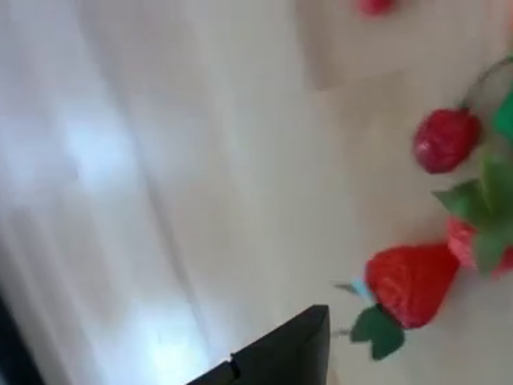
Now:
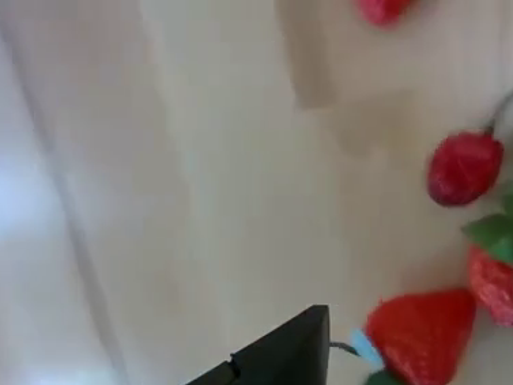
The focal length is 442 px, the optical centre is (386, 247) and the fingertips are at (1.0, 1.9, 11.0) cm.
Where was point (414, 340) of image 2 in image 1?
[400, 285]
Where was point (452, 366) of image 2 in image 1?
[434, 307]
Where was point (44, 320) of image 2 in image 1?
[140, 262]
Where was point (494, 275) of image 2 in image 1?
[460, 233]
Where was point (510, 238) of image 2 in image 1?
[466, 205]
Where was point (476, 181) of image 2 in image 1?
[454, 152]
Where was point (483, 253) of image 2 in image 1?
[455, 213]
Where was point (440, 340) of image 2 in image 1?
[420, 286]
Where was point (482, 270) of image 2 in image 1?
[451, 228]
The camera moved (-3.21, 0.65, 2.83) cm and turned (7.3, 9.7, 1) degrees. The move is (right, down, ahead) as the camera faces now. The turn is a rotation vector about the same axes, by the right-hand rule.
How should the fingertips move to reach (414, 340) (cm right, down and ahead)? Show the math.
In image 1: (400, 285)
Lens distortion: small
Without the rotation = (400, 285) rotated by (-7.3, -9.7, -1) degrees = (325, 344)
Parallax in x = 325 - 414 = -89 px
Pixels from centre = 325 - 386 = -61 px
Depth = (focal length × move right - pixels from centre × move ahead) / parallax = (442 × (-3.21) - (-61) × 2.83) / (-89) = (-1418.82 - (-172.63)) / (-89) = -1246.19 / (-89) = 14.0 cm
Right of the camera = (x - centre x) × depth / focal length = (414 - 386) × 14.0 / 442 = 0.9 cm
Down from the camera = (y - centre y) × depth / focal length = (340 - 247) × 14.0 / 442 = 2.9 cm
Offset = (right, down, depth) - fingertips = (0.9, 2.9, 14.0) - (1.0, 1.9, 11.0) = (-0.1, 1.0, 3.0) cm
If I closed now, would that point be between the fingertips? no
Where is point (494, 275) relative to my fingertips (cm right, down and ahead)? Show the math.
In image 1: (460, 233)
Lens distortion: small
Without the rotation = (460, 233) rotated by (-7.3, -9.7, -1) degrees = (385, 289)
Parallax in x = 385 - 494 = -109 px
Pixels from centre = 385 - 386 = -1 px
Depth = (focal length × move right - pixels from centre × move ahead) / parallax = (442 × (-3.21) - (-1) × 2.83) / (-109) = (-1418.82 - (-2.83)) / (-109) = -1415.99 / (-109) = 13.0 cm
Right of the camera = (x - centre x) × depth / focal length = (494 - 386) × 13.0 / 442 = 3.2 cm
Down from the camera = (y - centre y) × depth / focal length = (275 - 247) × 13.0 / 442 = 0.8 cm
Offset = (right, down, depth) - fingertips = (3.2, 0.8, 13.0) - (1.0, 1.9, 11.0) = (2.2, -1.1, 2.0) cm
If I closed now, would that point be between the fingertips? no
